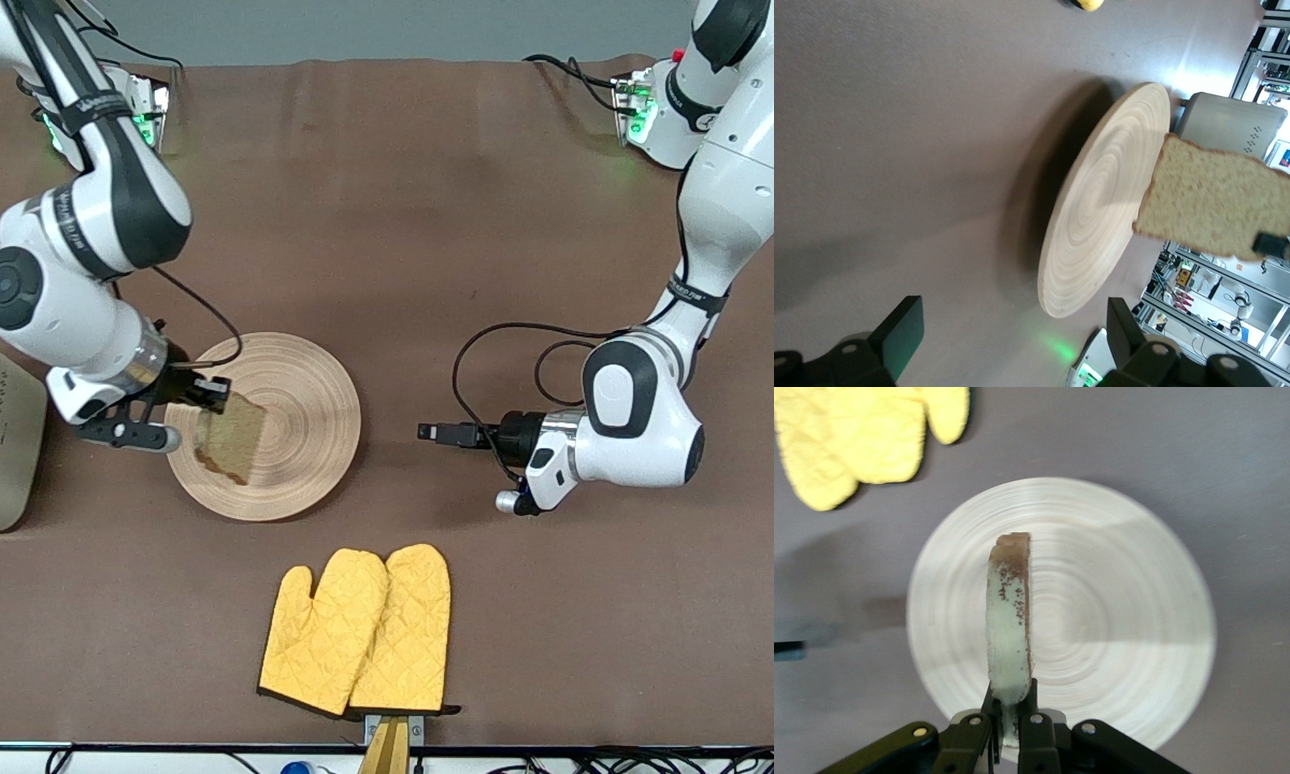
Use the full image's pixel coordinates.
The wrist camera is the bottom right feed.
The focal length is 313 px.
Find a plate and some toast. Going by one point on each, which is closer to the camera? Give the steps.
Plate: at (1120, 621), depth: about 30.8 cm
Toast: at (1010, 621), depth: about 11.8 cm
Comparison: 11.8 < 30.8
Closer: toast
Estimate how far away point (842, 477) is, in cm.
35.6
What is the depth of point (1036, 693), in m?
0.143
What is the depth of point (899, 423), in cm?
32.7
